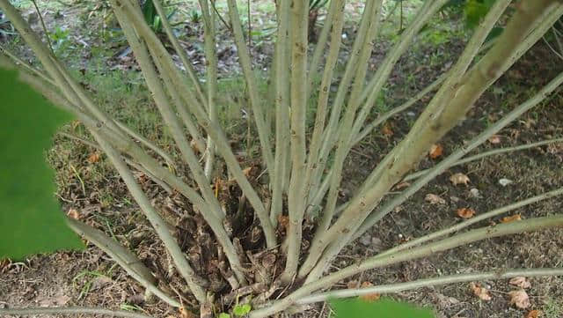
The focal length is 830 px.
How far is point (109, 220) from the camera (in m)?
1.940
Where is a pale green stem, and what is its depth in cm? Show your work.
Location: (121, 258)
Opposite edges: (67, 218), (180, 306)
Apparent span = sqrt((180 - 67)^2 + (306 - 218)^2) = 143 px
Physical span ≈ 27.0 cm
Distance = focal length * physical span / apparent span = 830 * 27.0 / 143 = 156.7 cm
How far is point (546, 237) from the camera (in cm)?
204.0
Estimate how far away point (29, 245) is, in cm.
88.7
